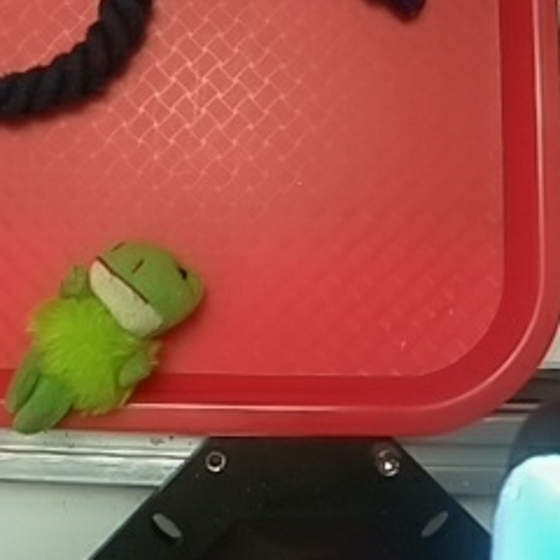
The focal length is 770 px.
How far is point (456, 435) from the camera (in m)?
0.272
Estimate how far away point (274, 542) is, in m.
0.235
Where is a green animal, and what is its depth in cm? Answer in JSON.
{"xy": [96, 346], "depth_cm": 24.9}
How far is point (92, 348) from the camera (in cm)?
24.8
